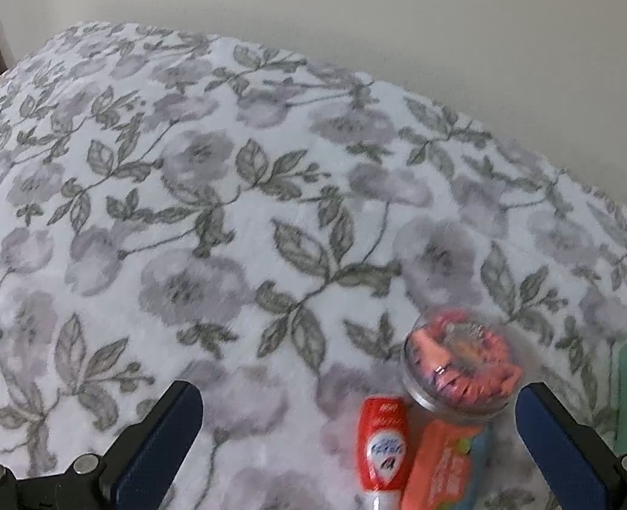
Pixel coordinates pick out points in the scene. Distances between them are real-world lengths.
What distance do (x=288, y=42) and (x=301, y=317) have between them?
33.6 centimetres

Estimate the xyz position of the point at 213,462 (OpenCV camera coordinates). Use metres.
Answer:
(-0.057, 0.110, 0.173)

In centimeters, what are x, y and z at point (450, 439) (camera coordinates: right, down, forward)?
(7.0, 9.6, 16.7)

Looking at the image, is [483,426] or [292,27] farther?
[292,27]

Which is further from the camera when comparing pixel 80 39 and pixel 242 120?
pixel 80 39

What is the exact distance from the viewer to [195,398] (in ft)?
0.338

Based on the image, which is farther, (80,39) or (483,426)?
(80,39)

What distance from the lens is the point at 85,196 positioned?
0.264 meters

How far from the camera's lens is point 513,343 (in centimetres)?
21.6

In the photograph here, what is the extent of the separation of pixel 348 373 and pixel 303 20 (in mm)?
369

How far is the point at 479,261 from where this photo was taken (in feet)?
0.800

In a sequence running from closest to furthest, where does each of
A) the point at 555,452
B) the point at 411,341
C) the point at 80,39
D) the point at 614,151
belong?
the point at 555,452 → the point at 411,341 → the point at 614,151 → the point at 80,39

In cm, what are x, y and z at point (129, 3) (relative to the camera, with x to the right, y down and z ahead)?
(-29.3, -38.6, 42.3)

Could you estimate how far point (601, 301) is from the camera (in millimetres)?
230

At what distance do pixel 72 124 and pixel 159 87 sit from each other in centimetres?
10.1

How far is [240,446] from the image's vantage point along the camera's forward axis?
0.180m

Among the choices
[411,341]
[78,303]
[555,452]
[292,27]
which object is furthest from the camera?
[292,27]

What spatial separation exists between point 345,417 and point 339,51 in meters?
0.364

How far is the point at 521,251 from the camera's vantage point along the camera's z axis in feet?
0.805

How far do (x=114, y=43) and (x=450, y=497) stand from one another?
23.88 inches

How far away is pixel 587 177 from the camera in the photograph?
31.4 centimetres

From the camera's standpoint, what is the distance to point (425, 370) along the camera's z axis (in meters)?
0.168

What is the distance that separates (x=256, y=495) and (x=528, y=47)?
16.01 inches
